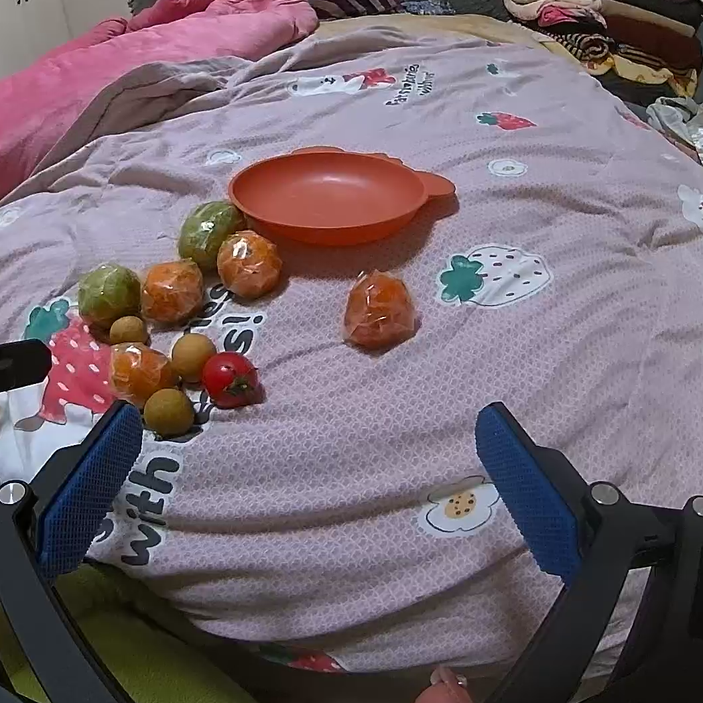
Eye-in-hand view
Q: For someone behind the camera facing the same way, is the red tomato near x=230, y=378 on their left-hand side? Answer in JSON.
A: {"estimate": "yes"}
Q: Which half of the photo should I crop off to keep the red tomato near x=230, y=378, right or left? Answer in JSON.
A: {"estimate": "right"}
